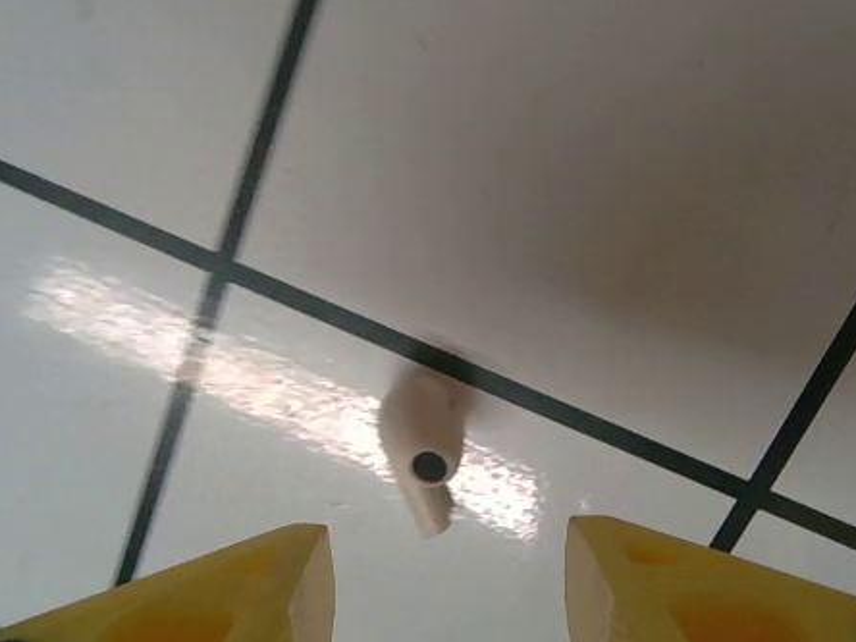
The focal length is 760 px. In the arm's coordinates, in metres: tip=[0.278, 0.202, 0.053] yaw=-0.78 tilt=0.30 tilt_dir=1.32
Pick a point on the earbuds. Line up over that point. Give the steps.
Earbuds: pixel (427, 455)
Going straight down, the gripper lands at: (475, 444)
Error right in the picture ~ -0.007 m
Error up in the picture ~ 0.001 m
Picture right, in the arm's axes = (cos(yaw), sin(yaw)) = (cos(-0.78), sin(-0.78)) = (0.711, -0.703)
Picture up, in the arm's axes = (-sin(yaw), cos(yaw)) = (0.703, 0.711)
Move = error right * picture right + error up * picture up = -0.007 * (0.711, -0.703) + 0.001 * (0.703, 0.711) = (-0.004, 0.006) m
Goal = tip + move = (0.278, 0.202) + (-0.004, 0.006) = (0.274, 0.208) m
Distance to move = sqrt((-0.004)**2 + 0.006**2) = 0.007 m
Lined up before moving (within 0.02 m)? 0.007 < 0.02, so yes
